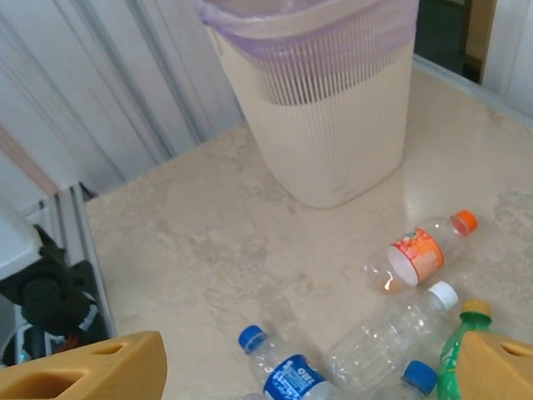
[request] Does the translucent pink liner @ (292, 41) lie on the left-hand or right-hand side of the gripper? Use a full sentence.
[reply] Relative to the gripper, the translucent pink liner @ (292, 41) is on the left.
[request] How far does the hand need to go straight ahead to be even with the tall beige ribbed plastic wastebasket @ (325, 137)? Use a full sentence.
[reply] The approach-axis offset between the TCP and the tall beige ribbed plastic wastebasket @ (325, 137) is 40.1 cm.
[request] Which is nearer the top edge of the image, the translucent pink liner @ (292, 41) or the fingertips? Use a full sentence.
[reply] The translucent pink liner @ (292, 41) is nearer the top of the image than the fingertips.
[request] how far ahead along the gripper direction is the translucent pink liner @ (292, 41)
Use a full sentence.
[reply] Along the tool axis, the translucent pink liner @ (292, 41) sits beyond the tool tip by 33.8 cm.
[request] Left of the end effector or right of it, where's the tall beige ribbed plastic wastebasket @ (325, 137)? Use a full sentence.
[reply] Relative to the end effector, the tall beige ribbed plastic wastebasket @ (325, 137) falls on the right.
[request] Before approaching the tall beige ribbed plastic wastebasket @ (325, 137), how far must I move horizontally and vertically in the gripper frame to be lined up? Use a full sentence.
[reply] The gripper should go 1.6 cm to the right and 6.0 cm down.
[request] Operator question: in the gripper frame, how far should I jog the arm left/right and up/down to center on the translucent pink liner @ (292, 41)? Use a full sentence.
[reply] Move the gripper 2.0 cm to the left and 5.3 cm up.
